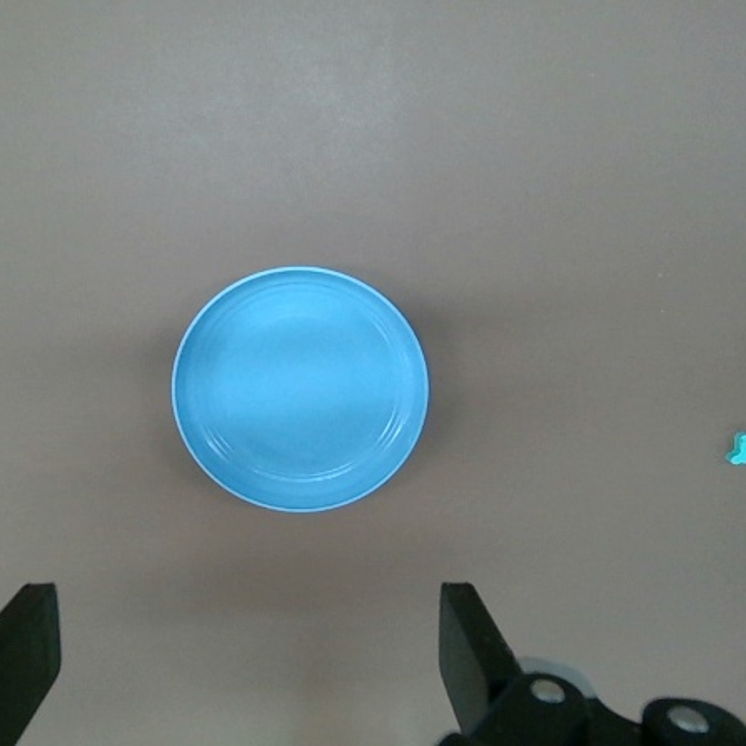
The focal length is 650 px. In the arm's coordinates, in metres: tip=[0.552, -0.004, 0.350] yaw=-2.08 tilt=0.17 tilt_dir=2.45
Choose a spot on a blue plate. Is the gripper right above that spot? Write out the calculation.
Blue plate: at (299, 374)
Spot straight below the gripper: (292, 316)
Gap right in the picture: about 0.005 m
Gap up in the picture: about -0.046 m
Picture right, in the arm's axes = (cos(yaw), sin(yaw)) = (cos(-2.08), sin(-2.08)) = (-0.487, -0.873)
Picture up, in the arm's axes = (-sin(yaw), cos(yaw)) = (0.873, -0.487)
Move = gap right * picture right + gap up * picture up = 0.005 * (-0.487, -0.873) + (-0.046) * (0.873, -0.487) = (-0.043, 0.018) m
New position = tip + move = (0.552, -0.004) + (-0.043, 0.018) = (0.509, 0.014) m
Distance to move = sqrt((-0.043)^2 + 0.018^2) = 0.047 m
Lined up (within 0.02 m)? 0.047 >= 0.02, so no
